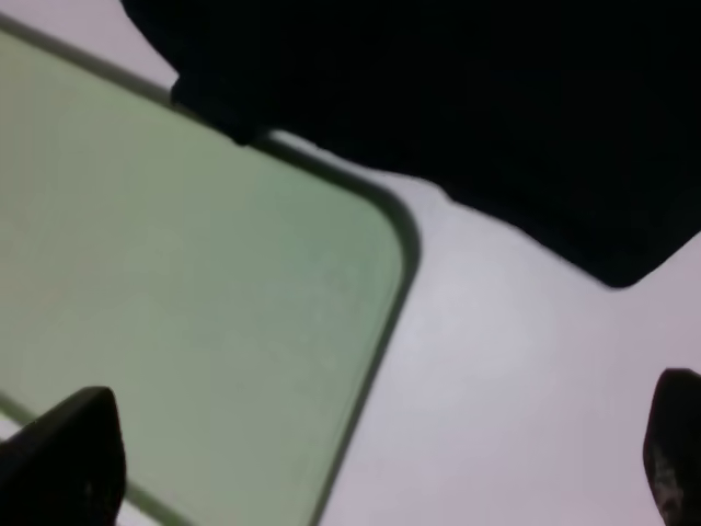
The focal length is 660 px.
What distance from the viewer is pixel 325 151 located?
348 millimetres

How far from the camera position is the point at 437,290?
1.120ft

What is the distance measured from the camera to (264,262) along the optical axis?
37.8 cm

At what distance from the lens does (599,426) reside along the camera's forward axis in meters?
0.32

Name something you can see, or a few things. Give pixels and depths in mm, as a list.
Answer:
- shirt (438, 89): 307 mm

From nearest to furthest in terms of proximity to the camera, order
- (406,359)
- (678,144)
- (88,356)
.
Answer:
(678,144)
(406,359)
(88,356)

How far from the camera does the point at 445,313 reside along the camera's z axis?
34.2 centimetres

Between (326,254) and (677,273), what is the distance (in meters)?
0.17

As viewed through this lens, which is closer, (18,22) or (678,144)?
(678,144)

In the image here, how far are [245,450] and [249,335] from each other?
75mm

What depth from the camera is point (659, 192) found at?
0.940 feet

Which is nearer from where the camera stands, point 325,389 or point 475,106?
point 475,106

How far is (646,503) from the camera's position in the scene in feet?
1.05

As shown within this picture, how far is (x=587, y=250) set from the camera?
0.976 ft

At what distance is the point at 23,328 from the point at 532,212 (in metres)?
0.36

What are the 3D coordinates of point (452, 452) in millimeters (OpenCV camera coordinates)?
(56, 103, 356)

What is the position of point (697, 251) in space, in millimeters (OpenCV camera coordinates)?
(149, -3, 288)

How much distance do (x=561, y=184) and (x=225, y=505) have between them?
289mm
